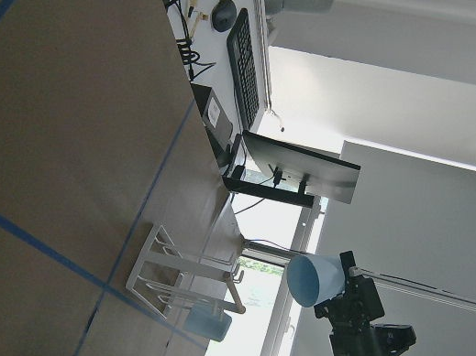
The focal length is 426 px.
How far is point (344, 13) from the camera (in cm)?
237.0
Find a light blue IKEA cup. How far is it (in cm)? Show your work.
Position in the image: (316, 277)
Endpoints: (289, 285), (344, 271)
Size in the image = sqrt((344 - 289)**2 + (285 - 271)**2) = 57 px
True size ~ 9.2 cm
Distance = focal length * true size / size in the image = 426 * 9.2 / 57 = 68.8 cm
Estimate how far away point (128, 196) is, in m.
0.691
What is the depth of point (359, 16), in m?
2.358
